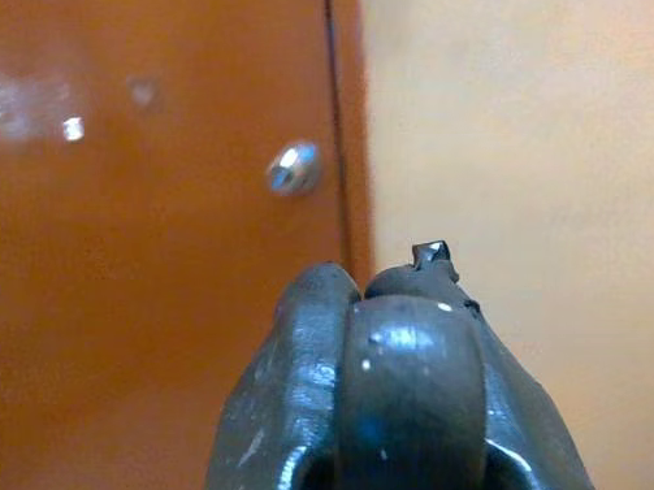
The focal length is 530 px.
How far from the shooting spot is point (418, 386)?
58mm

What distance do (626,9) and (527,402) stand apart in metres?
0.602

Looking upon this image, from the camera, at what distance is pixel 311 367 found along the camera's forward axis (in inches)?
2.50

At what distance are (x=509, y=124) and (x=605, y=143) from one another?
10.2 centimetres

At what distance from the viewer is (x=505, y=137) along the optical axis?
0.597m

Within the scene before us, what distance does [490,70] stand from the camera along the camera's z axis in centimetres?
59.1

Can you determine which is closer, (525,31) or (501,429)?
(501,429)

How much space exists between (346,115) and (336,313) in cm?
57.6

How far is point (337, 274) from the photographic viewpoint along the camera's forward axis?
8.5cm

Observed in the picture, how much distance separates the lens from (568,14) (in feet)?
1.801

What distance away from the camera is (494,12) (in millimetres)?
574

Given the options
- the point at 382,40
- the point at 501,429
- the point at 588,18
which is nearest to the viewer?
the point at 501,429

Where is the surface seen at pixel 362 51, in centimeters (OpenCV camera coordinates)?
(4.1, -22.3, 61.7)

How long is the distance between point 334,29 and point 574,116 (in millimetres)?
276

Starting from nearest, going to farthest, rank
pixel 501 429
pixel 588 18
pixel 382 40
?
pixel 501 429 → pixel 588 18 → pixel 382 40

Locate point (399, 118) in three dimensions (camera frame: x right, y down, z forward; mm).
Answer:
(86, -148, 628)

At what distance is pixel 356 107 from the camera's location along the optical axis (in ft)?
2.047

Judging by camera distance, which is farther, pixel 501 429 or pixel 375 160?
pixel 375 160

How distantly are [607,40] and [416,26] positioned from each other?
7.86 inches

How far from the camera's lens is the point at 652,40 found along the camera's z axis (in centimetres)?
53.4

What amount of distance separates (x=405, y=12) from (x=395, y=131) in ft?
0.434

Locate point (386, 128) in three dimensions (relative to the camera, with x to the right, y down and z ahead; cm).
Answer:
(7.2, -13.9, 63.5)
